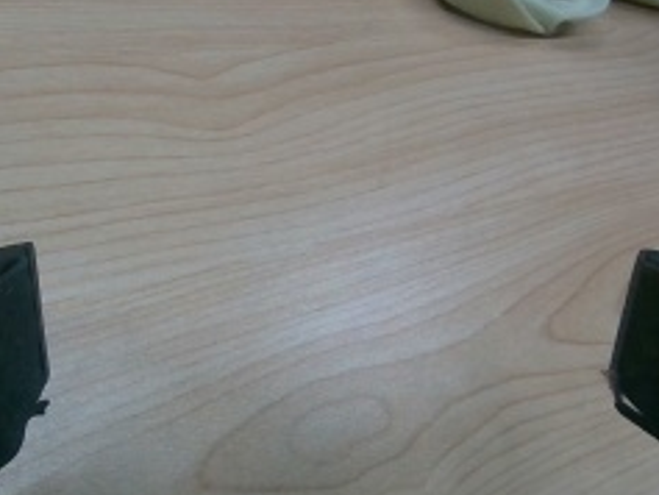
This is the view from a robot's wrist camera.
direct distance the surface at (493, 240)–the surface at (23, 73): 14.7 cm
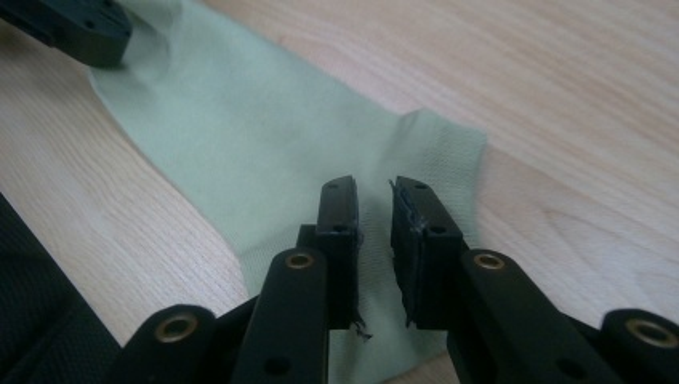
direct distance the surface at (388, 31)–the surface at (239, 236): 10.8 cm
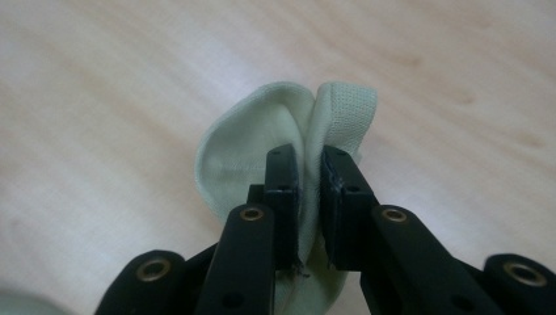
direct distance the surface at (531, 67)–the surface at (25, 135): 32.6 cm
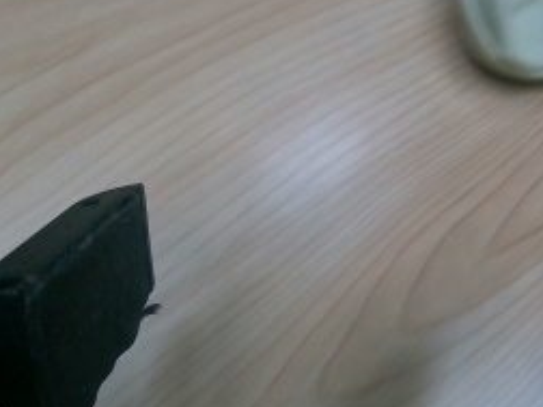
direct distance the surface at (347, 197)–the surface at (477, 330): 5.2 cm
